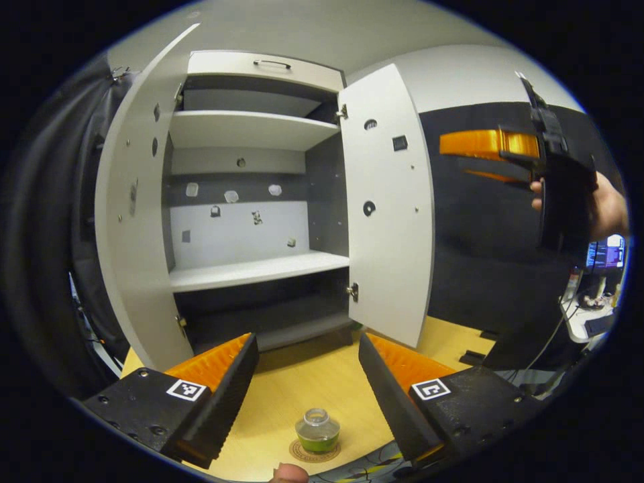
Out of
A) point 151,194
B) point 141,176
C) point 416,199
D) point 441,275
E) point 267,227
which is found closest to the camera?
point 141,176

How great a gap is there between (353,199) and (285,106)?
0.48 metres

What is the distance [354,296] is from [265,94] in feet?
2.48

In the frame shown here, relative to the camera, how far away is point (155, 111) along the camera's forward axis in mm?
190

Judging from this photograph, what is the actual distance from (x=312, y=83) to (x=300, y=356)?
934 millimetres

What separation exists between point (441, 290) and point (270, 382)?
985 mm

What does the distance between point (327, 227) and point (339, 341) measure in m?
0.43

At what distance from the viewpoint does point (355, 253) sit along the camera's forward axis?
56.3 centimetres

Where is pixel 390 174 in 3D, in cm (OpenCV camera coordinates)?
(15.2, -16.7, 43.3)

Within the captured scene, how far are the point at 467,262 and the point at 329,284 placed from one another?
2.996 feet

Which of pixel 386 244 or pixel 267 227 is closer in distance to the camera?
pixel 386 244

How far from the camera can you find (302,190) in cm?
78.2

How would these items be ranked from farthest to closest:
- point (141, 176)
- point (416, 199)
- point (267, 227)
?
point (267, 227) → point (416, 199) → point (141, 176)

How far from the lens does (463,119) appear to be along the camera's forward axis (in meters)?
0.96

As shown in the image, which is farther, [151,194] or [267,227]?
[267,227]

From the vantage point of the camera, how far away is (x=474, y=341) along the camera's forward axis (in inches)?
19.98

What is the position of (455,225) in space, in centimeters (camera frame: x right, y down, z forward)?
(74.5, -10.1, 102.5)

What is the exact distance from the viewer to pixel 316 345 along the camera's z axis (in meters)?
0.62

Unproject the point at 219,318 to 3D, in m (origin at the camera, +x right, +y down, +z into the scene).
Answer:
(-0.316, 0.271, 0.571)

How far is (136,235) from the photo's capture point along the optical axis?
7.46 inches

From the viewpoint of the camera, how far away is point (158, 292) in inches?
10.13

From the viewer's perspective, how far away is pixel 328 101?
58.0 centimetres

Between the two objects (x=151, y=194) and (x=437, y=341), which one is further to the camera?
(x=437, y=341)
